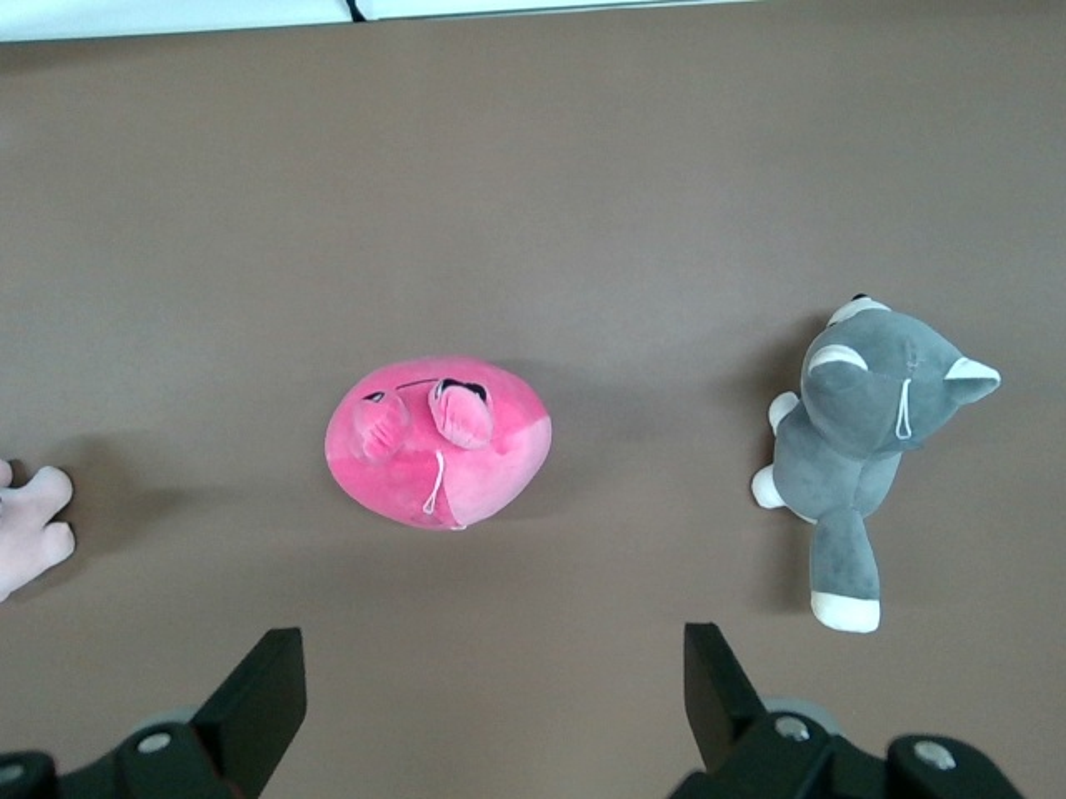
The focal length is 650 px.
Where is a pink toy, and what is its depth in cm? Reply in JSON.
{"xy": [435, 440], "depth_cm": 46.7}
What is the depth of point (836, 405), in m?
0.49
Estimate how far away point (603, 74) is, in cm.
61.6
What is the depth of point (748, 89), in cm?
61.3
